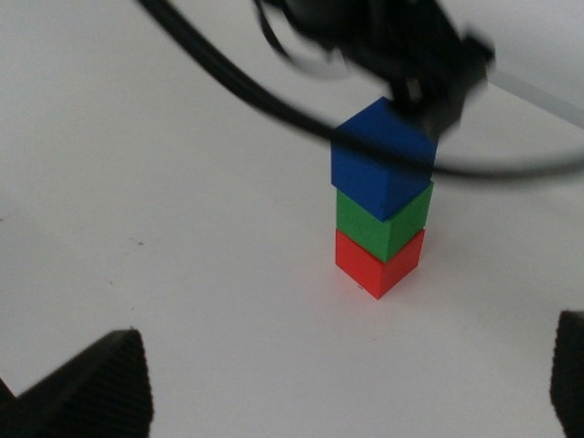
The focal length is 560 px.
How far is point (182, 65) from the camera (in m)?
0.62
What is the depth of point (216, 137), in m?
0.55
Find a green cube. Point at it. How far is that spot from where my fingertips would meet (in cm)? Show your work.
Where the fingertips would meet: pixel (357, 379), depth ≈ 11.9 cm
Green cube: pixel (382, 236), depth ≈ 39.0 cm
Ahead = object depth - fingertip depth = 39.0 - 11.9 = 27.1 cm
Right of the fingertips ≈ 3.4 cm
Down from the fingertips ≈ -2.6 cm
Total distance = sqrt(ahead^2 + right^2 + down^2) = sqrt(27.1^2 + 3.4^2 + (-2.6)^2) = 27.4 cm
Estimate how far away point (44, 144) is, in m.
0.54
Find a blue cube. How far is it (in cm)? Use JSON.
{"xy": [378, 185], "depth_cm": 35.3}
